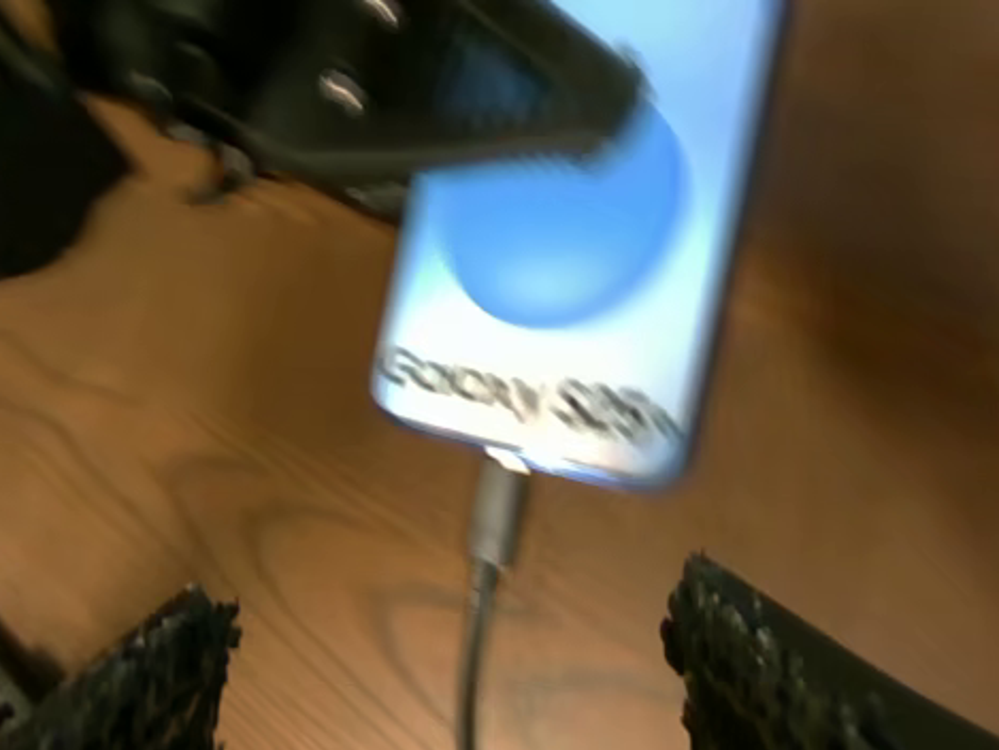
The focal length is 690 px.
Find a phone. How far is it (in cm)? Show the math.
Position in the image: (559, 286)
Edges: (417, 182), (733, 251)
Size in the image = sqrt((733 - 417)^2 + (251 - 182)^2) = 323 px
Physical size ≈ 7.2 cm
Distance = focal length * physical size / size in the image = 690 * 7.2 / 323 = 15.4 cm
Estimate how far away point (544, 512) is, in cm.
36.4
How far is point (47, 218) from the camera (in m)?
0.207
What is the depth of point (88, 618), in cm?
48.9
